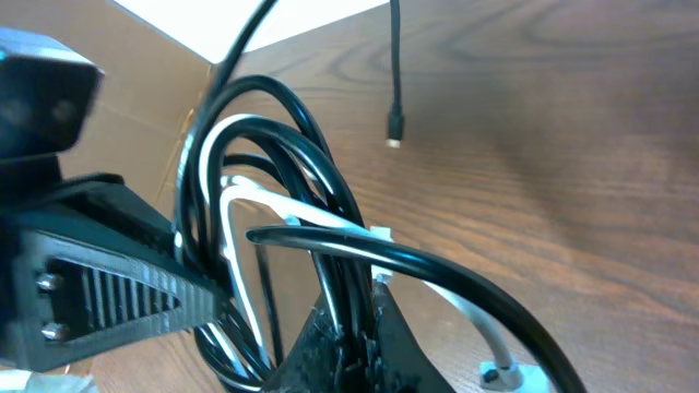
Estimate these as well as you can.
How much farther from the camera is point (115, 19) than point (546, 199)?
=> Approximately 19.1 inches.
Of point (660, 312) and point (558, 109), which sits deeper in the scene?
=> Point (558, 109).
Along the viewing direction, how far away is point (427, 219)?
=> Approximately 14.2 inches.
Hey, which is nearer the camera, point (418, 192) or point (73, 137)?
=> Point (73, 137).
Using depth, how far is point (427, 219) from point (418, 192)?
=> Approximately 1.3 inches.
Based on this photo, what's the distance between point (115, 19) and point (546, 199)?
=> Approximately 36.3 inches.
